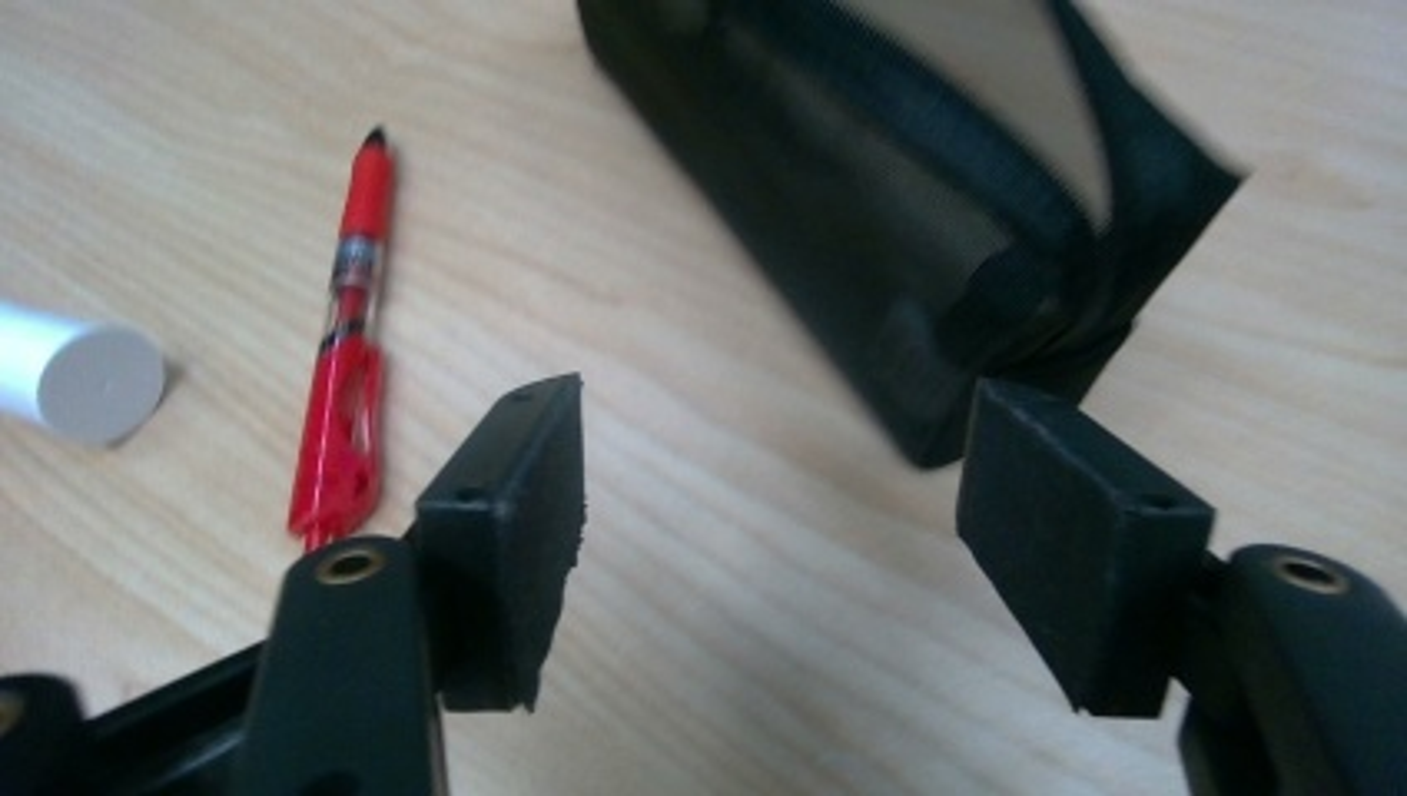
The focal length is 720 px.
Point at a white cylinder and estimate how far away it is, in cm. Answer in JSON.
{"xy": [84, 379], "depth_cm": 15.2}
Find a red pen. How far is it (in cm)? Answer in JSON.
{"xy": [346, 349], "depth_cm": 16.7}
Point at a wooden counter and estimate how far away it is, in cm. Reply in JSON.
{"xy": [748, 661], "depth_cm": 13.7}
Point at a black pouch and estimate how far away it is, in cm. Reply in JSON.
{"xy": [864, 200], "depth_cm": 13.4}
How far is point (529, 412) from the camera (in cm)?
8.7
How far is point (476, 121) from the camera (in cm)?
23.7
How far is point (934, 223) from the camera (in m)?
0.12
